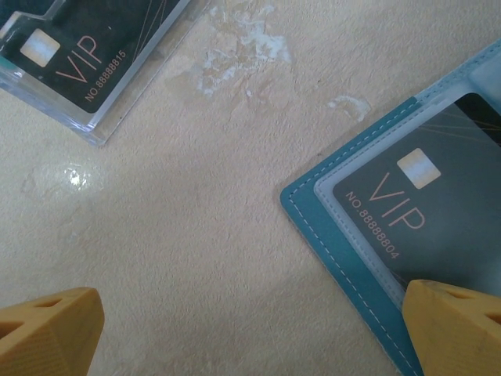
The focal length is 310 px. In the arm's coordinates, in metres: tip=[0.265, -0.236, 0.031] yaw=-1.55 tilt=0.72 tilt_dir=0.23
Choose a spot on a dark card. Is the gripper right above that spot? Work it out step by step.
Dark card: at (423, 203)
Where the gripper would land: (258, 292)
Offset right in the image ≈ 0.056 m
Offset up in the image ≈ 0.029 m
Image right, in the arm's axes = (cos(yaw), sin(yaw)) = (cos(-1.55), sin(-1.55)) = (0.021, -1.000)
Image up, in the arm's axes = (-sin(yaw), cos(yaw)) = (1.000, 0.021)
Move = offset right × image right + offset up × image up = 0.056 × (0.021, -1.000) + 0.029 × (1.000, 0.021) = (0.030, -0.055) m
Goal = tip + move = (0.265, -0.236) + (0.030, -0.055) = (0.295, -0.291) m
Distance to move = √(0.030² + (-0.055)²) = 0.063 m
Lined up (within 0.02 m)? 0.063 ≥ 0.02, so no
